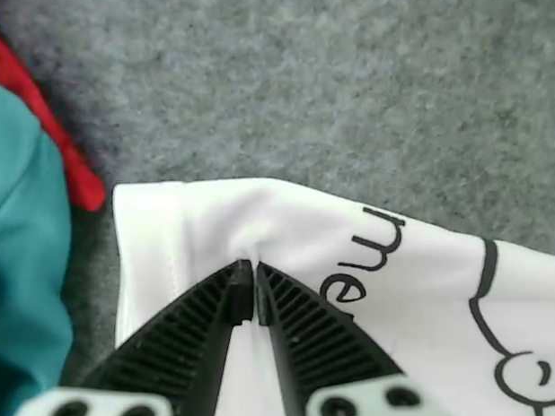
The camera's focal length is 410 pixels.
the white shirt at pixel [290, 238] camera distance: 119mm.
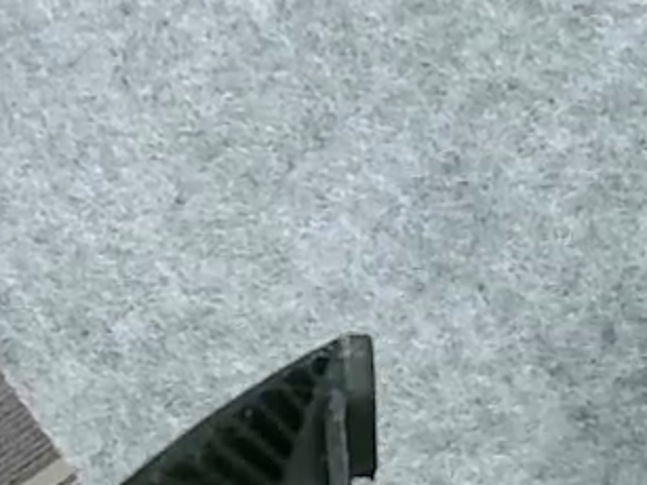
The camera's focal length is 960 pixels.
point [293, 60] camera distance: 179mm.
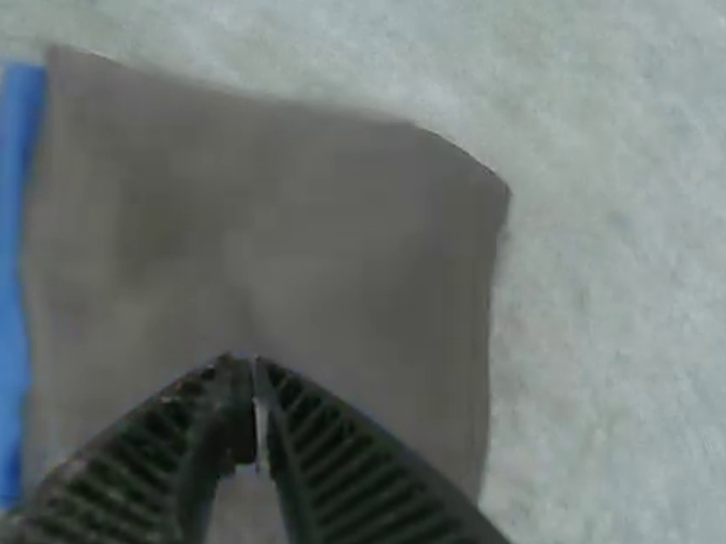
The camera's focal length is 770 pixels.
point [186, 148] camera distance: 269mm.
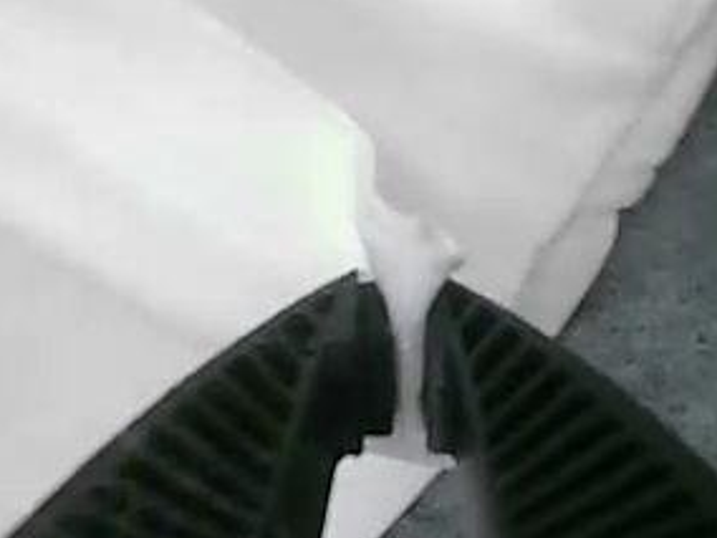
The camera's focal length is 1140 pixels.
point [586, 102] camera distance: 144mm.
